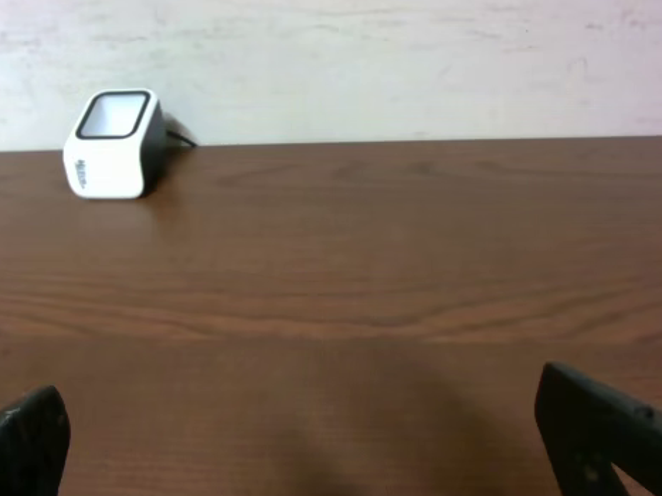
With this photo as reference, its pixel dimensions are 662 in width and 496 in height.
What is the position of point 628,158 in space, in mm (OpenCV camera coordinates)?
(345, -105, 566)

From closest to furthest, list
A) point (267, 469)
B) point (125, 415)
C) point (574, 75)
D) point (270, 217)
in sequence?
point (267, 469), point (125, 415), point (270, 217), point (574, 75)

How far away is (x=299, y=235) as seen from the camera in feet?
1.41

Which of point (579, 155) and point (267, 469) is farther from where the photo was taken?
point (579, 155)

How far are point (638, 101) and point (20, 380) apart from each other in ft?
2.33

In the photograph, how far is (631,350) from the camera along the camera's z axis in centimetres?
32.0

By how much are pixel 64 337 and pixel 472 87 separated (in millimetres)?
522

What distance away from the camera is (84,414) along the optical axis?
26.7cm

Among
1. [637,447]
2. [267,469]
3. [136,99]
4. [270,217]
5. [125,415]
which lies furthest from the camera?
[136,99]

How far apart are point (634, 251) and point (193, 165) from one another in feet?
1.53

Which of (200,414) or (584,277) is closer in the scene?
(200,414)

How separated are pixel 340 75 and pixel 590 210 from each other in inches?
12.33

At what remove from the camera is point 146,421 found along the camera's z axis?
10.43 inches

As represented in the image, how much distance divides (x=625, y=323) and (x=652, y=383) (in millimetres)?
53

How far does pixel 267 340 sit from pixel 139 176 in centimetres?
26.4

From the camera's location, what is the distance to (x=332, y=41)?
1.792 feet

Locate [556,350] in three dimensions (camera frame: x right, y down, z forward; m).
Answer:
(0.148, 0.068, 0.318)

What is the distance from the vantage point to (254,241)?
1.386 ft

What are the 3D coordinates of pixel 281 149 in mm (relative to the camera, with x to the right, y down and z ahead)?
(-66, -128, 595)

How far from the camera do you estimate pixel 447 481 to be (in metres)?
0.24

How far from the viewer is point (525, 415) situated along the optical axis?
27.6 cm

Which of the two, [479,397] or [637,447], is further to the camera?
[479,397]

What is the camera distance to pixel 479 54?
0.56m
